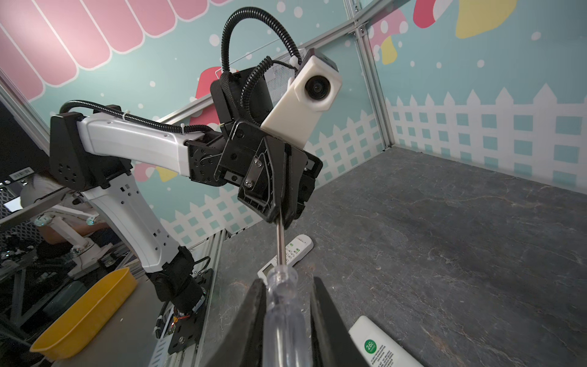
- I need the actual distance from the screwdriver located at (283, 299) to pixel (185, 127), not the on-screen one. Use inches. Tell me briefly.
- The distance of the screwdriver located at (283, 299) from pixel (185, 127) is about 12.0 inches.
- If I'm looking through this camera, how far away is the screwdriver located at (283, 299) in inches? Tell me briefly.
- In camera coordinates, the screwdriver located at (283, 299) has a depth of 3.2 inches.
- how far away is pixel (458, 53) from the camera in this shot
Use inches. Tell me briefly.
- The z-distance from the camera to pixel (458, 53) is 17.9 inches.
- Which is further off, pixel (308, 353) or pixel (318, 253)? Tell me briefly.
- Out of pixel (308, 353) and pixel (318, 253), the one further from the camera is pixel (318, 253).
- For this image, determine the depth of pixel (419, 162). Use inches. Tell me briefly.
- From where the picture was taken, pixel (419, 162) is about 23.5 inches away.
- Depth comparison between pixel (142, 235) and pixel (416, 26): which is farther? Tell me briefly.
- Of the pair pixel (142, 235) and pixel (416, 26), the one farther out is pixel (416, 26).
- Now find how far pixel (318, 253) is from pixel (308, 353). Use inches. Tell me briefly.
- distance from pixel (308, 353) to pixel (318, 253) is roughly 17.0 inches
